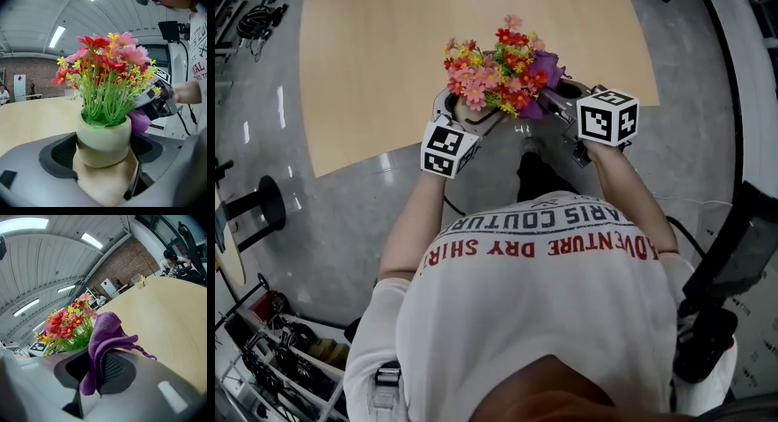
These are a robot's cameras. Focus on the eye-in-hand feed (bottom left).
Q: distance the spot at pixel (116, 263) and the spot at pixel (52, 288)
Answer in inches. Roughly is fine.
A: 143 in
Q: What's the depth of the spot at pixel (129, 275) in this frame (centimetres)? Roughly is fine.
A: 283 cm
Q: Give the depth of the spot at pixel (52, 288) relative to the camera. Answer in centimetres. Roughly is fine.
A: 222 cm
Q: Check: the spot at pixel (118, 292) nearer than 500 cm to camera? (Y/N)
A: Y
